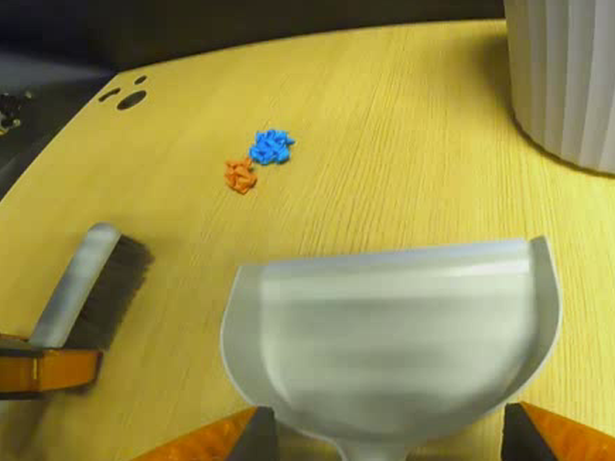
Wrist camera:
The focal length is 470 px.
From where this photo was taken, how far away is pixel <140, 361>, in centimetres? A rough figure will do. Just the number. 31
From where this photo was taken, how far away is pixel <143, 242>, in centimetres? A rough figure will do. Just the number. 39
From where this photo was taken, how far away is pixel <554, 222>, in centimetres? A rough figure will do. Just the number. 28
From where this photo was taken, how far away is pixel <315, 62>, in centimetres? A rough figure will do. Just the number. 56
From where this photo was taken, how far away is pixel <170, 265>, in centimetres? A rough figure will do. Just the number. 36
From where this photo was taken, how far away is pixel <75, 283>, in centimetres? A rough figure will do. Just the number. 30
